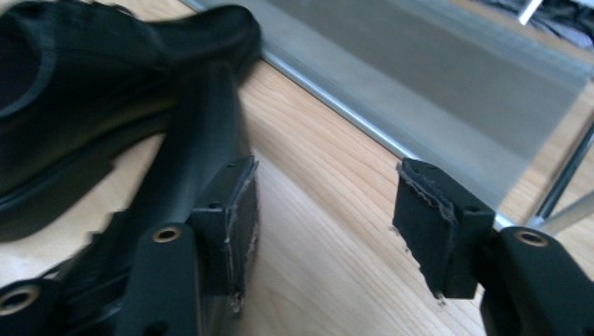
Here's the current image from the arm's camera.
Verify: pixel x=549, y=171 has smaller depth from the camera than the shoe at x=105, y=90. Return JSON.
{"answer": false}
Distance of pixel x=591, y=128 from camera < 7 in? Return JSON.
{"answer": false}
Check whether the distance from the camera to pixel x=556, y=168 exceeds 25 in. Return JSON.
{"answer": false}
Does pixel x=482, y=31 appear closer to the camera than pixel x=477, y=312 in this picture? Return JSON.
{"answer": false}
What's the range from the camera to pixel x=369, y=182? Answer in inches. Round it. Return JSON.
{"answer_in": 10}
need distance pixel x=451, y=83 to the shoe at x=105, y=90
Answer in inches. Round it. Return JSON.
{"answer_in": 13}
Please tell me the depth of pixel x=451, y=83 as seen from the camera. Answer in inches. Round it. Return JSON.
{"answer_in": 13}
